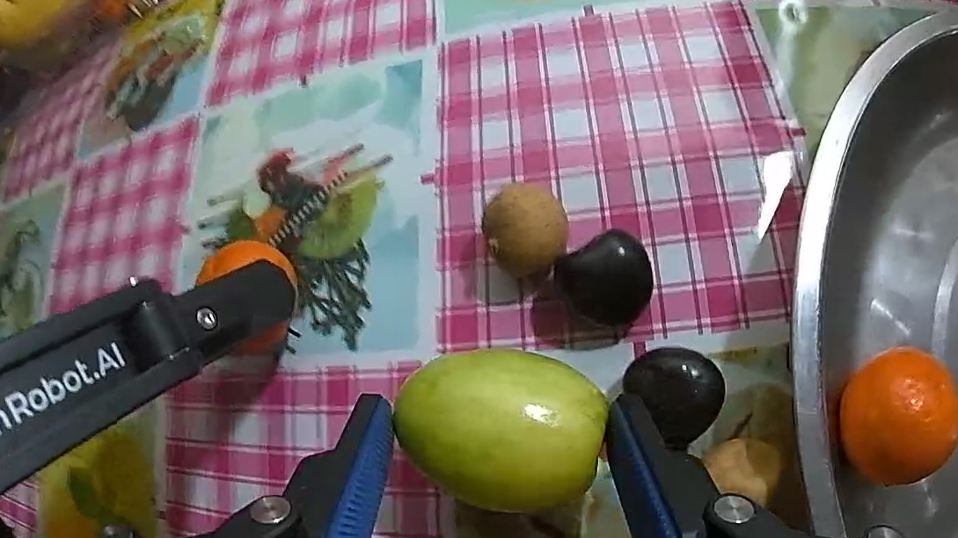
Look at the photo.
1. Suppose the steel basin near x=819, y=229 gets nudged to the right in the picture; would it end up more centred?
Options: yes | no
no
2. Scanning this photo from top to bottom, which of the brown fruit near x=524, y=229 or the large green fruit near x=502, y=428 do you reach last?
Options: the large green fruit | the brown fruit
the large green fruit
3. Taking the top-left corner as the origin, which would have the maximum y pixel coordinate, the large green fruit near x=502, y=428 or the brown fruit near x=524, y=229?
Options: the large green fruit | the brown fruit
the large green fruit
